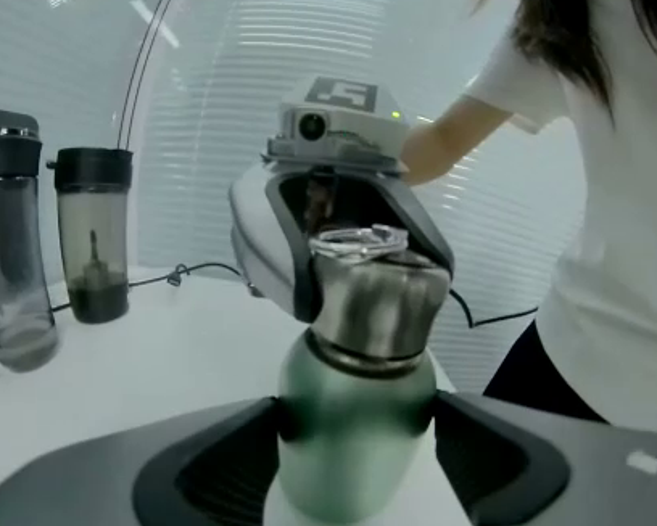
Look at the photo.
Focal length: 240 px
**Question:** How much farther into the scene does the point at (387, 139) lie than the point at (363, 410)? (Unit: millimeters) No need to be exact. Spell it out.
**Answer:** seventy-six millimetres

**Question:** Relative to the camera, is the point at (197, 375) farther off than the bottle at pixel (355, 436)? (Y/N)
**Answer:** Y

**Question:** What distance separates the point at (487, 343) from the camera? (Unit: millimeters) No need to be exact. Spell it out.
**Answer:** five hundred sixty-six millimetres

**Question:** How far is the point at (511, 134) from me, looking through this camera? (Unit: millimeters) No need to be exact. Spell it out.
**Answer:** four hundred sixteen millimetres

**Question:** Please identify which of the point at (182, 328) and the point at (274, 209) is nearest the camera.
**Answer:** the point at (274, 209)

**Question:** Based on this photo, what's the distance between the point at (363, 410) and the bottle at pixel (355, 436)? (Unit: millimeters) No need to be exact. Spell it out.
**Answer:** thirteen millimetres

